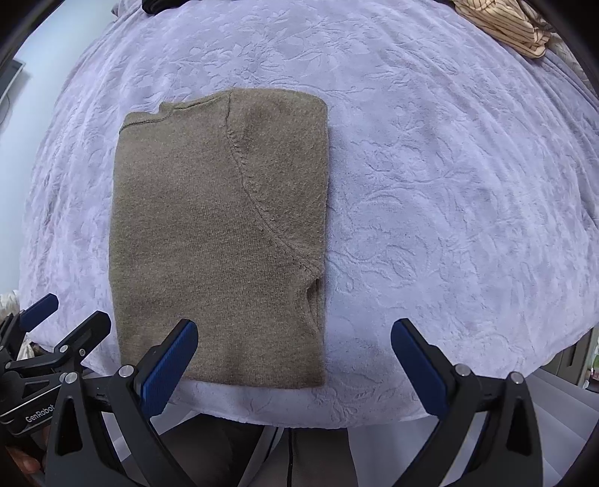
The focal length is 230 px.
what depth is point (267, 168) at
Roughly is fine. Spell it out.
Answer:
Seven inches
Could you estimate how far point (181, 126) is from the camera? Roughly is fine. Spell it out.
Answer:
Seven inches
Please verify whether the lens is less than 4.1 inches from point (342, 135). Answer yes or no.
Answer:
No
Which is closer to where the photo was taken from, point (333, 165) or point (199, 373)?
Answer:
Point (199, 373)
